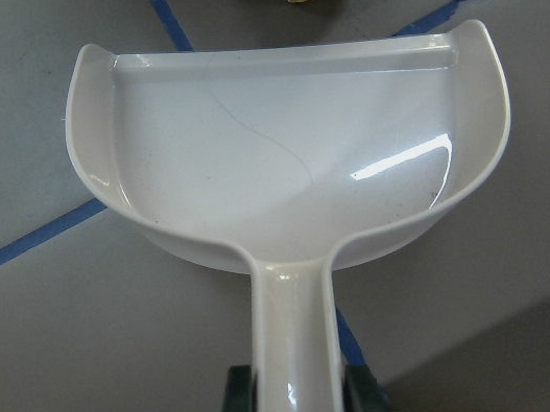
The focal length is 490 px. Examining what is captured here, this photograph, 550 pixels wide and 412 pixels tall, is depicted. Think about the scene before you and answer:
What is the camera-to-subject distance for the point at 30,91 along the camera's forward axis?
0.329 m

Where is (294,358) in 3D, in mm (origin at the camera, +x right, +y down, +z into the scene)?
(7, 50, 159)

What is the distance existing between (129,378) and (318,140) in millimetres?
176

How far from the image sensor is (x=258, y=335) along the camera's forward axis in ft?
0.510

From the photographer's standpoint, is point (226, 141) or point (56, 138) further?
point (56, 138)

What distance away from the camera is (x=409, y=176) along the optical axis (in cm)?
26.3

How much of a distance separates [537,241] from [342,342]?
0.407ft

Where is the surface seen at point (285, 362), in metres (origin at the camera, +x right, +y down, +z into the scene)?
(0.003, 0.051, 0.158)

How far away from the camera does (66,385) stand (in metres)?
0.281

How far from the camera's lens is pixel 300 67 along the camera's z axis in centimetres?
27.8

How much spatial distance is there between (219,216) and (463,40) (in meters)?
0.166

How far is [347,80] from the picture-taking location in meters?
0.277

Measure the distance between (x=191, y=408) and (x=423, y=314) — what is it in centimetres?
14.2

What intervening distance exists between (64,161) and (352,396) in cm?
25.2

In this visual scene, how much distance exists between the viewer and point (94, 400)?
27.8 cm

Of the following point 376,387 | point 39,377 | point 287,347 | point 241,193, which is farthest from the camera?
point 39,377

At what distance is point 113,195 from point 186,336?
98 mm

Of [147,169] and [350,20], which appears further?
[350,20]

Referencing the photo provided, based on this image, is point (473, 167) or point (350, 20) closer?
point (473, 167)

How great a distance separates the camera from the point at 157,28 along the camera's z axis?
330 millimetres

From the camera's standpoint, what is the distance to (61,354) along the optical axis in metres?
0.286

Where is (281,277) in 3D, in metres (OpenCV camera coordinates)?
(0.002, 0.026, 0.173)

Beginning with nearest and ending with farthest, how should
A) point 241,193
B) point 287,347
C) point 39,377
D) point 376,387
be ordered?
point 376,387, point 287,347, point 241,193, point 39,377
